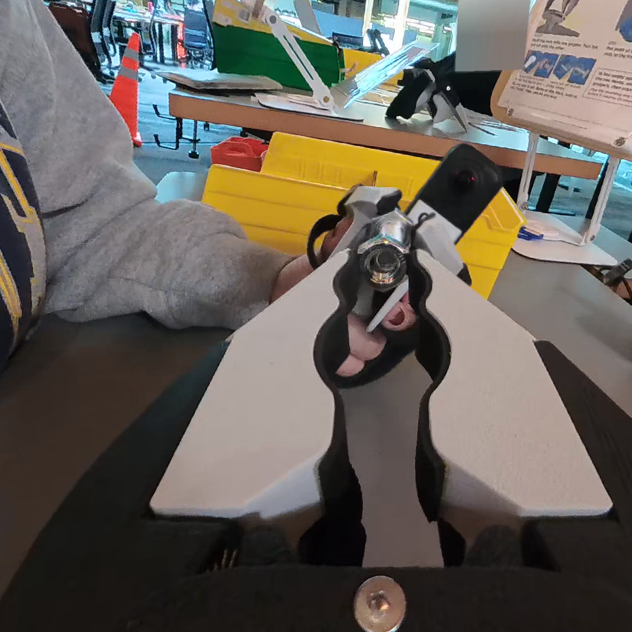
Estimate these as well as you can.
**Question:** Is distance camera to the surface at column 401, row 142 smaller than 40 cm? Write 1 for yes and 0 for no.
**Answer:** 0

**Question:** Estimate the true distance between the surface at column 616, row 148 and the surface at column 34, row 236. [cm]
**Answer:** Around 60.4 cm.

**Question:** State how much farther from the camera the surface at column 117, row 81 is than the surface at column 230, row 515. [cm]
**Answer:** Around 310.3 cm.

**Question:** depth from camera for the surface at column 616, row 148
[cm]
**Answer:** Around 50.2 cm.

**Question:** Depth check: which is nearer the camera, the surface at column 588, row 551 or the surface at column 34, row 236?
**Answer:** The surface at column 588, row 551.

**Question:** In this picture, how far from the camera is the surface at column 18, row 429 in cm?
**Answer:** Around 27.5 cm.

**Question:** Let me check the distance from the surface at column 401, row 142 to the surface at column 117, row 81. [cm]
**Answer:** Around 312.1 cm.

